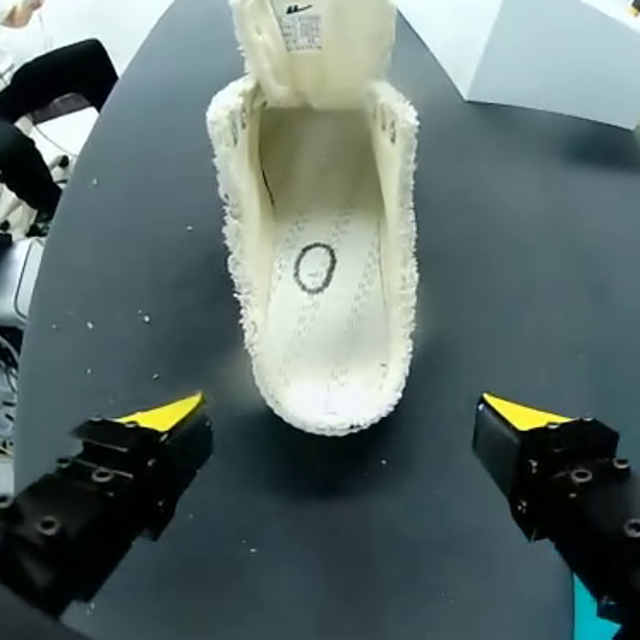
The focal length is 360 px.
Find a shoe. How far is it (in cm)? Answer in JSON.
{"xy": [311, 134], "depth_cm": 22.3}
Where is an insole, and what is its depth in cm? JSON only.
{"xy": [326, 335], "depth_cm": 17.8}
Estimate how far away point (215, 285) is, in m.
0.200
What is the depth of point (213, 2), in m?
0.399
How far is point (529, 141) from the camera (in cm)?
29.0
